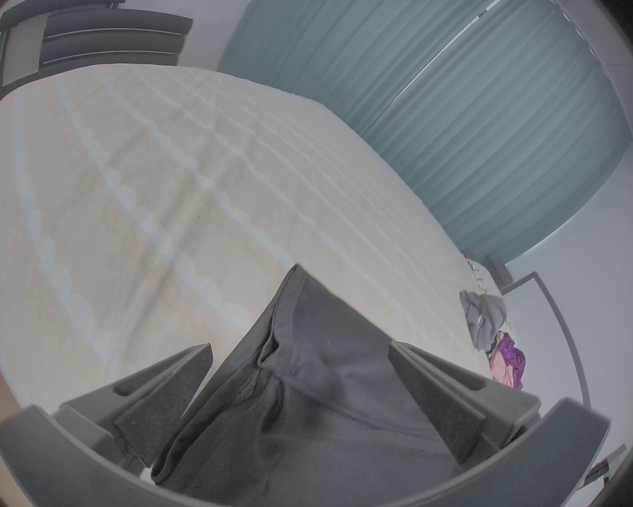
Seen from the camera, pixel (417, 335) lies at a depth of 0.271 metres.
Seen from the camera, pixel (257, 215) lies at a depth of 0.196 metres.
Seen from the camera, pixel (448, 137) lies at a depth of 1.118 metres.
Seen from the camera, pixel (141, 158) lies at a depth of 0.133 metres.
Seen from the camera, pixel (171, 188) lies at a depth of 0.144 metres.
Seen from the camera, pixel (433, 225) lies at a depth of 0.929 metres.
